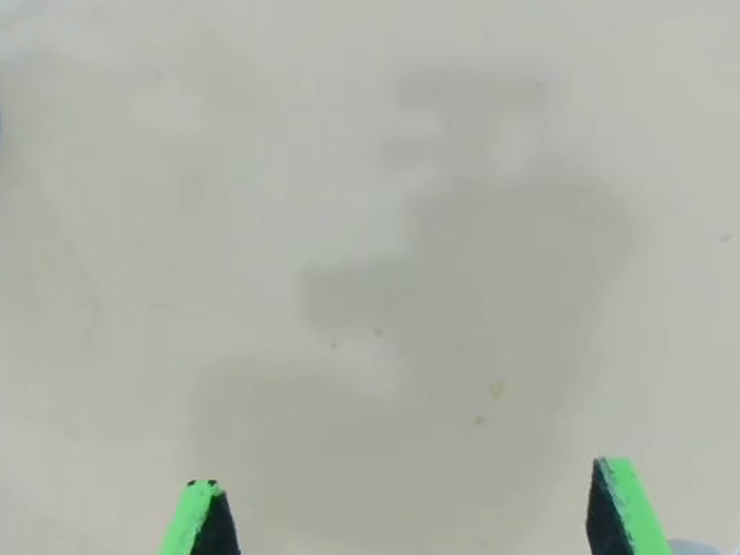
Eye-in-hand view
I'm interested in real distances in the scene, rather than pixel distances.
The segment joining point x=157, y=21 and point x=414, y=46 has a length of 146 mm.
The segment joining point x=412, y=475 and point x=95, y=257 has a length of 232 mm.
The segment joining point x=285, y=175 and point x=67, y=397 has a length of 201 mm.
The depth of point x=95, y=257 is 357 mm.
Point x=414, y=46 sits 327 mm from the camera.
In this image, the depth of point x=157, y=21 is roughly 332 mm.
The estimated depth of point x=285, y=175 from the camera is 343 mm.
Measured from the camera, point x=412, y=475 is 368 mm away.
